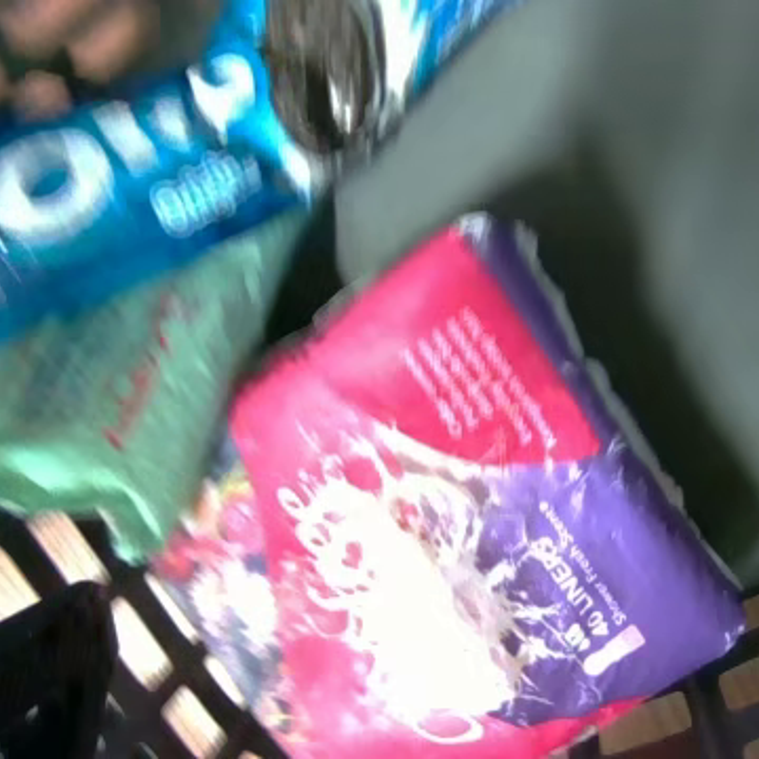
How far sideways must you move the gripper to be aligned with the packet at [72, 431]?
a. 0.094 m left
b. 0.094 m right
a.
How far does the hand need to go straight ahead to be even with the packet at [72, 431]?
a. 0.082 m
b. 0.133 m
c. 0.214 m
a.
